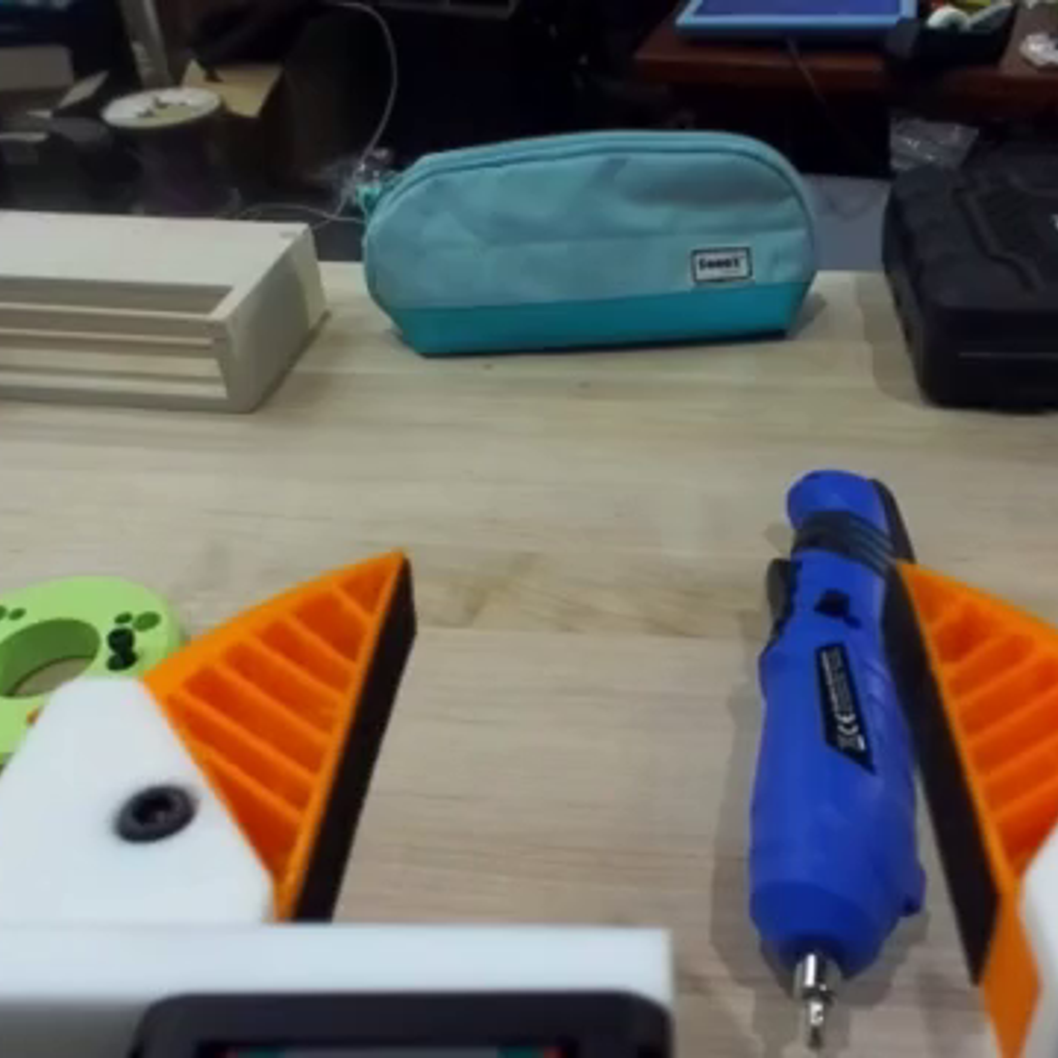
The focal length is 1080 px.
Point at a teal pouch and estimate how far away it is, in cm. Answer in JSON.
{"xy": [598, 236], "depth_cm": 55.1}
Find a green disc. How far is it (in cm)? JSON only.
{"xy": [30, 642], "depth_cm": 38.5}
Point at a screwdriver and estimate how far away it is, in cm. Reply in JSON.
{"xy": [839, 883], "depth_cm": 27.6}
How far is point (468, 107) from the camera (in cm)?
298.9
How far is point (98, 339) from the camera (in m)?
0.54
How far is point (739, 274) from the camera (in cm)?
56.5
